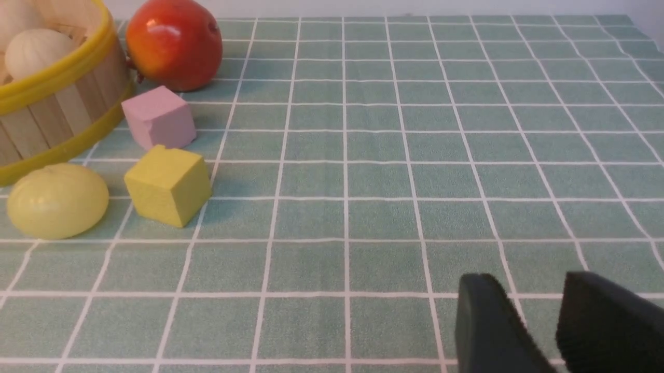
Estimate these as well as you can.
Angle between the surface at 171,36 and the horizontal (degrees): 65°
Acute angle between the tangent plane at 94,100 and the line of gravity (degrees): 0°
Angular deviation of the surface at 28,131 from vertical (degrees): 3°
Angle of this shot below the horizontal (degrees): 43°
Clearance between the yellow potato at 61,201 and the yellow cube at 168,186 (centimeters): 1.6 centimetres
